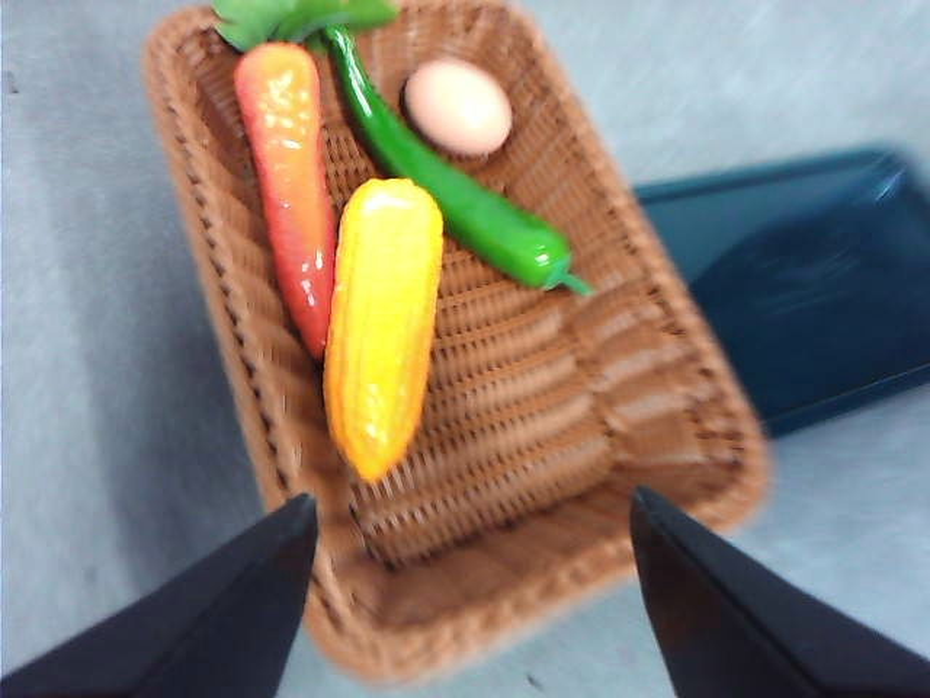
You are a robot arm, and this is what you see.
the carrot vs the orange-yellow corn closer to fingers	The orange-yellow corn
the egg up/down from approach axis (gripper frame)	0.07 m up
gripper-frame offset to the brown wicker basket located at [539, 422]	0.03 m right, 0.08 m down and 0.19 m forward
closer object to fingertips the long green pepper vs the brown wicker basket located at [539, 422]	The brown wicker basket
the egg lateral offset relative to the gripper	0.01 m left
